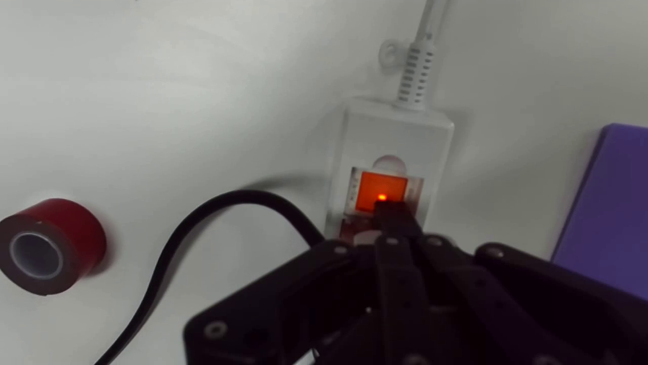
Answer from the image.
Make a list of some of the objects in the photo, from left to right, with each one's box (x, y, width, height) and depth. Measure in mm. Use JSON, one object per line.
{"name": "red tape roll", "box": [0, 198, 106, 97], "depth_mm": 209}
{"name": "white power strip", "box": [325, 99, 129, 143], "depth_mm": 161}
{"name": "purple box", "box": [552, 124, 96, 176], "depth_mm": 210}

